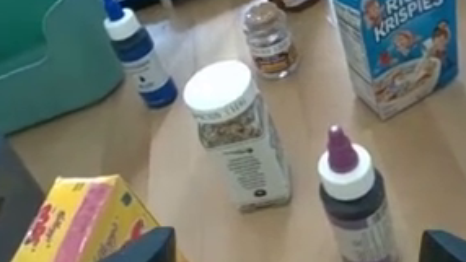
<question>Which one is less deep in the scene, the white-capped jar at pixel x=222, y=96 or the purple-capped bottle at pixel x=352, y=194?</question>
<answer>Comparing the white-capped jar at pixel x=222, y=96 and the purple-capped bottle at pixel x=352, y=194, the smaller distance from the camera belongs to the purple-capped bottle.</answer>
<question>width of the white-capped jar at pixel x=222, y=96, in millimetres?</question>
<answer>The estimated width of the white-capped jar at pixel x=222, y=96 is 46 millimetres.</answer>
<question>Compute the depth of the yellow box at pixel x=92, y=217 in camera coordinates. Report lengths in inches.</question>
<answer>The depth of the yellow box at pixel x=92, y=217 is 10.5 inches.</answer>
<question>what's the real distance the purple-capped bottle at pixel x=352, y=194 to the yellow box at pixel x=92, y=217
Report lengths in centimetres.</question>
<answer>The distance of the purple-capped bottle at pixel x=352, y=194 from the yellow box at pixel x=92, y=217 is about 13.3 centimetres.</answer>
